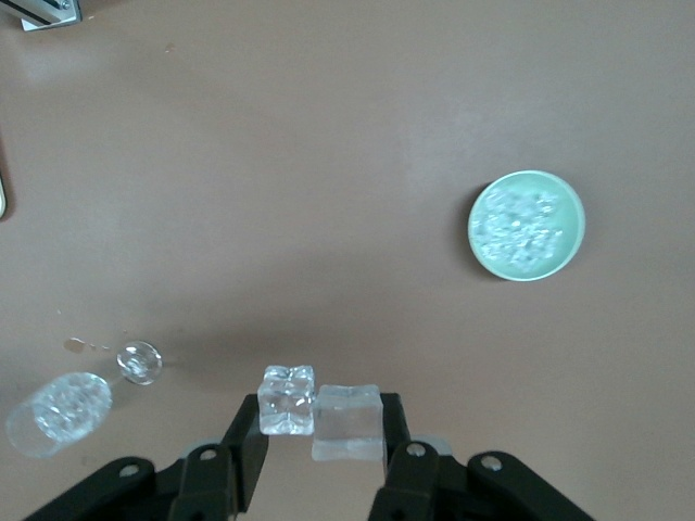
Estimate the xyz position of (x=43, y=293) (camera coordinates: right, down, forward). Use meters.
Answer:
(-0.472, 0.048, 0.641)

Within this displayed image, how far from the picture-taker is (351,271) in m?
0.59

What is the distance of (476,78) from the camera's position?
21.07 inches

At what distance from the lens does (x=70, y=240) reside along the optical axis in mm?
624

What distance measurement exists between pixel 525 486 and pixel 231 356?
22.67 inches

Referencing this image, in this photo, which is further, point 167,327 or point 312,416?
point 167,327

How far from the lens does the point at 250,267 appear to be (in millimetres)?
602

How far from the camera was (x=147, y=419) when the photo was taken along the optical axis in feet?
2.15

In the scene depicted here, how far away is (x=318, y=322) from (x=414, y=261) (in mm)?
162

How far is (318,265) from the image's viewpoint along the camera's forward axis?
1.938 ft

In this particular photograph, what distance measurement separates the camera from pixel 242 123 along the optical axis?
573 millimetres

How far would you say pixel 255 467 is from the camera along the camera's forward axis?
14.0 centimetres

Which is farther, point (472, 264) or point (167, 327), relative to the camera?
point (167, 327)

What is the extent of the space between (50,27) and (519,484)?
0.77m

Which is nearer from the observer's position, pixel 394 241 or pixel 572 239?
pixel 572 239

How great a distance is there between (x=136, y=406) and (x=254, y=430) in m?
0.62

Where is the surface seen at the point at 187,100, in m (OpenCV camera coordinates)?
(-0.225, -0.224, 0.576)
